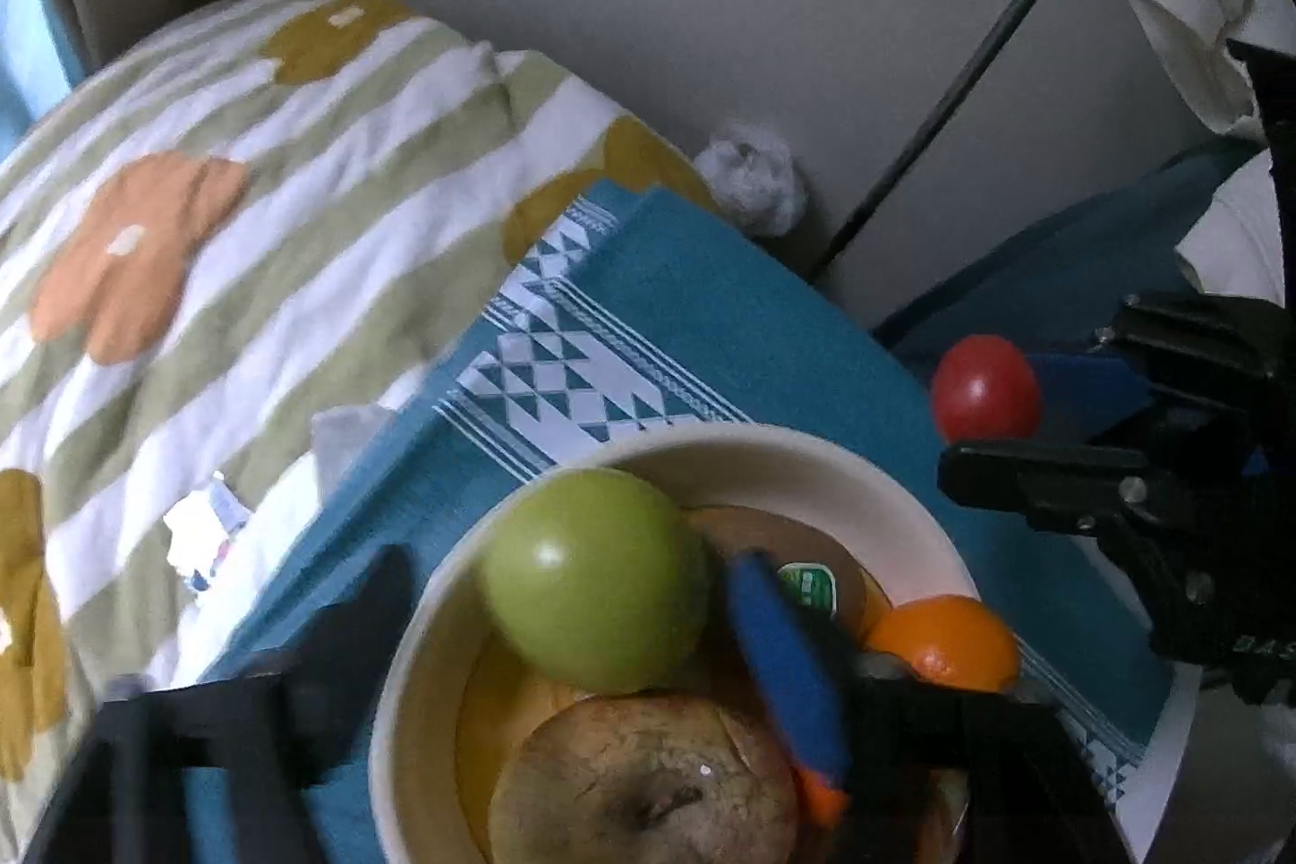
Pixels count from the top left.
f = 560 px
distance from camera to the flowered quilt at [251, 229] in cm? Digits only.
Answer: 43.8
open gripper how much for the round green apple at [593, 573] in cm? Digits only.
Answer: 4.8
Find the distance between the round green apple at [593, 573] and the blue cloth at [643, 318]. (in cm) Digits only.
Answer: 12.2
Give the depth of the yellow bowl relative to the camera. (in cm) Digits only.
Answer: 16.6
